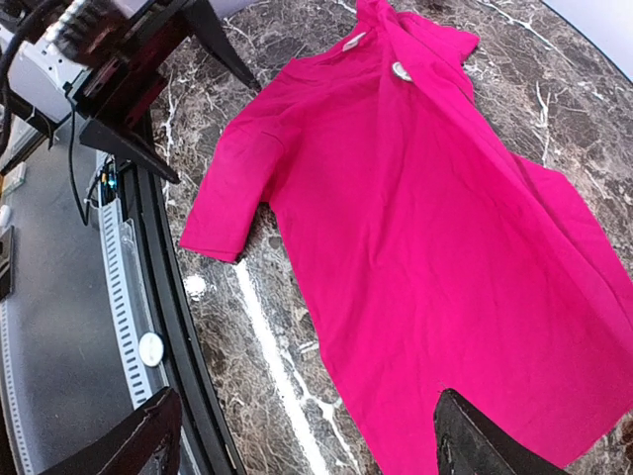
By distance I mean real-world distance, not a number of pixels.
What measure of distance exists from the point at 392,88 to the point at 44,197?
26.48 inches

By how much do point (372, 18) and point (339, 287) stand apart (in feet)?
1.278

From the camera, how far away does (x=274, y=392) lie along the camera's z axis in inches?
12.72

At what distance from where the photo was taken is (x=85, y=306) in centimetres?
42.4

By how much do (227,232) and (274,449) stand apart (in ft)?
0.799

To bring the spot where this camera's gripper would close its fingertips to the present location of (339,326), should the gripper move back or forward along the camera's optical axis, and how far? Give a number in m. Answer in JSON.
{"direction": "forward", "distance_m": 0.223}

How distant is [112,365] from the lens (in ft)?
1.252

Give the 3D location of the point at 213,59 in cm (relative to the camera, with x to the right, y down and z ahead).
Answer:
(-16.4, -31.1, 52.1)

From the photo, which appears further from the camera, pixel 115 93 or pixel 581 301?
pixel 581 301

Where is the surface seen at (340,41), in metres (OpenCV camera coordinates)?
(0.050, -0.293, 0.446)

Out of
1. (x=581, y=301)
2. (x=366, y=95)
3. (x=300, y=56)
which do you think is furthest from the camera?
(x=300, y=56)

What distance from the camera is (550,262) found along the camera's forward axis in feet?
0.919

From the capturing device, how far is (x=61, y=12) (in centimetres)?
10.3

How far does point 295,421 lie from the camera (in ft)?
1.011

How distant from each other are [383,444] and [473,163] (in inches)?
11.91

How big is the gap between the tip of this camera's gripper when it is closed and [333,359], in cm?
22.8

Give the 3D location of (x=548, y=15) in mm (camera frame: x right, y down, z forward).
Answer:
(400, -369, 377)

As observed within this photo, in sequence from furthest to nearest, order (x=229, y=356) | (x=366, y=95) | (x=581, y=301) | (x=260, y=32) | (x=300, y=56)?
(x=260, y=32) > (x=300, y=56) > (x=366, y=95) > (x=229, y=356) > (x=581, y=301)

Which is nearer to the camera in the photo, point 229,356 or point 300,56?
point 229,356

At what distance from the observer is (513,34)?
381 mm

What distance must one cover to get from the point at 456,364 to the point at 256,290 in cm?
22.1

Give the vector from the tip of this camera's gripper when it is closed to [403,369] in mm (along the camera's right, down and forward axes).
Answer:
(90, 73, 203)

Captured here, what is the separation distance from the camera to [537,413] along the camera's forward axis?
0.799 ft

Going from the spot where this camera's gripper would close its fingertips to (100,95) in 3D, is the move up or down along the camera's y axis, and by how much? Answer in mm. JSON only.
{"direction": "up", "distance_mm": 153}

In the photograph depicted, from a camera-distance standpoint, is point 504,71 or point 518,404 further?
point 504,71

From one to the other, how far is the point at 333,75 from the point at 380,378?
0.377 m

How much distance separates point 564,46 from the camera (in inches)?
13.87
